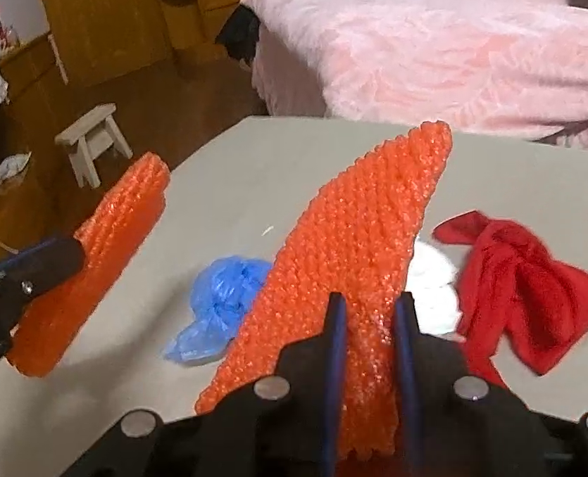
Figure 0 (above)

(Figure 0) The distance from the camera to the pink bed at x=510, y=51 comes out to 0.610 metres.
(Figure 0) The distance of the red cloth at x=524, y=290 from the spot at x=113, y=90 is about 3.458 metres.
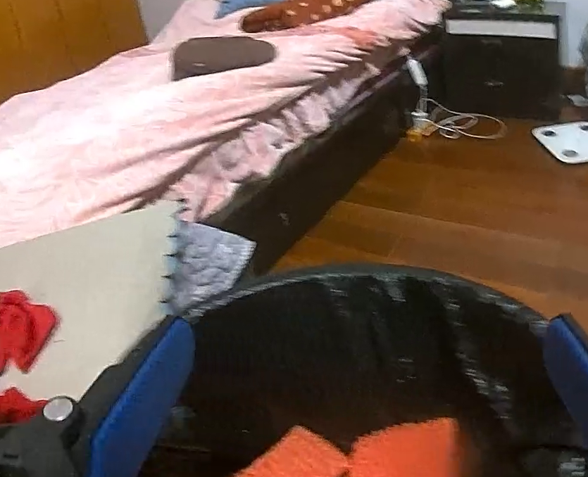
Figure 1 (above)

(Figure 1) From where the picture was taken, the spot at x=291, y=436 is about 0.367 metres away.
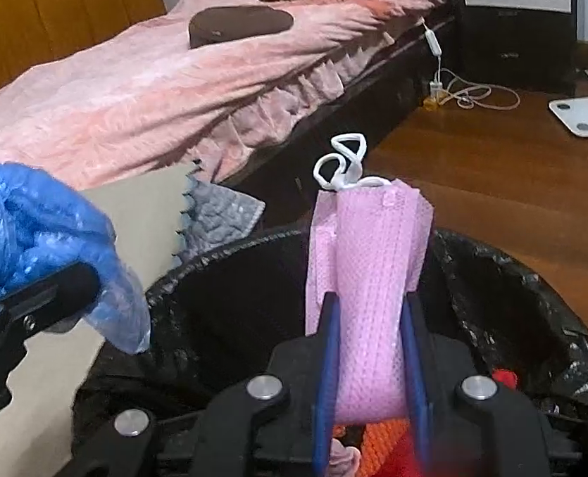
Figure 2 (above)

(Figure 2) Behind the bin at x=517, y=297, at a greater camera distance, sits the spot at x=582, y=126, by 0.960 metres.
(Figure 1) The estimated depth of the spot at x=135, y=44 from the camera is 3.397 metres.
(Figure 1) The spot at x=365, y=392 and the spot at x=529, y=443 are 0.156 metres apart.
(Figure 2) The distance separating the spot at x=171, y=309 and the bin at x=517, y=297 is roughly 0.274 metres.
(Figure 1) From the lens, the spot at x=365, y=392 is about 0.367 metres away.
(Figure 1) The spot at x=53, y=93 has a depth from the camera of 1.712 metres.
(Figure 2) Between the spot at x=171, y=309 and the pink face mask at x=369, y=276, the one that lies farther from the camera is the spot at x=171, y=309.
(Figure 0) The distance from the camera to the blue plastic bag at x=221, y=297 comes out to 0.294 metres.
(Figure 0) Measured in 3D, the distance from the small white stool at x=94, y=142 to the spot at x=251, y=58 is 0.808 metres.
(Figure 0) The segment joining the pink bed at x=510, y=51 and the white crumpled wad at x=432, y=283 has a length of 0.559 metres.
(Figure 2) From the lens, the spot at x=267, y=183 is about 1.113 metres away.
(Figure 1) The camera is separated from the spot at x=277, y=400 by 0.375 metres.
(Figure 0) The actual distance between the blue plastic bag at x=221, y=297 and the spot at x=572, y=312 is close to 0.232 metres.
